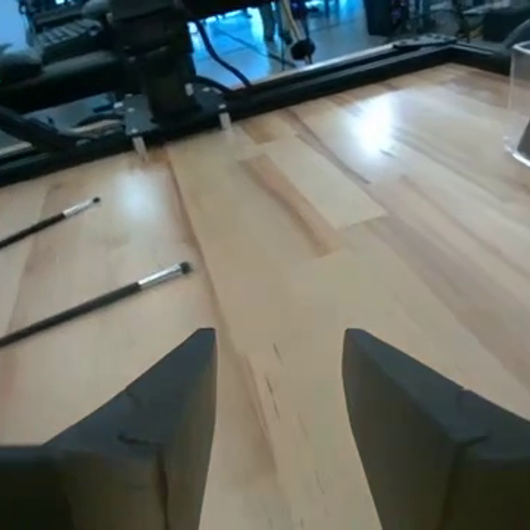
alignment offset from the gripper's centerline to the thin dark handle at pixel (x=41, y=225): left by 19.3 centimetres; down by 6.4 centimetres
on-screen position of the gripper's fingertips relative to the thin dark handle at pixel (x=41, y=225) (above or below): below
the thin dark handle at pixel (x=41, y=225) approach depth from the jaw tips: 32.9 centimetres
